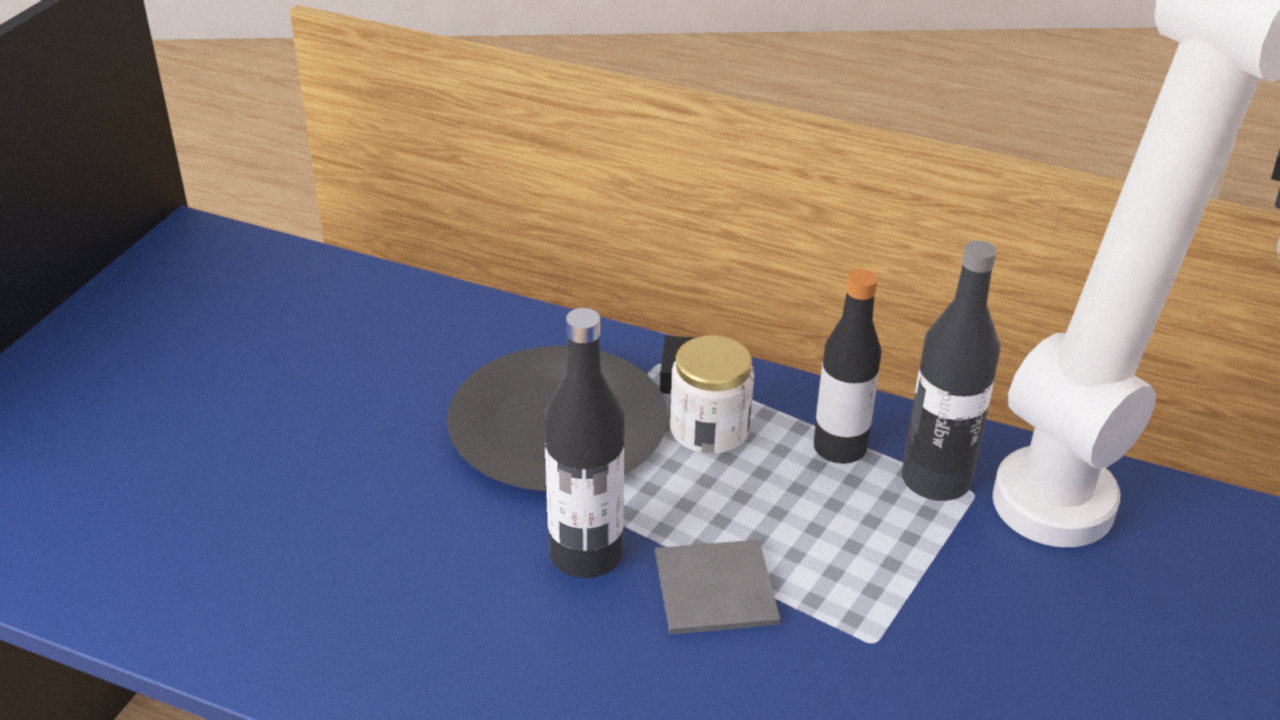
Operator: Which is nearest the camera out of the tile at 716,587 and the surface at 184,77?
Robot: The tile at 716,587
Operator: Which of the surface at 1246,136 or the surface at 754,351 is the shorter distance from the camera?
Robot: The surface at 754,351
Operator: Depth estimate for the bottle at 584,459, please. Report lengths in m.
Robot: 1.37 m
Operator: From the camera's viewpoint, is the surface at 327,208 closer in than the surface at 685,545? Write 1 for yes and 0 for no.
Robot: 0
Operator: From this vantage point, how far off is the surface at 1036,355 in m?
Robot: 1.46 m
Operator: Say the depth of the surface at 1095,668. Report lengths in m.
Robot: 1.40 m
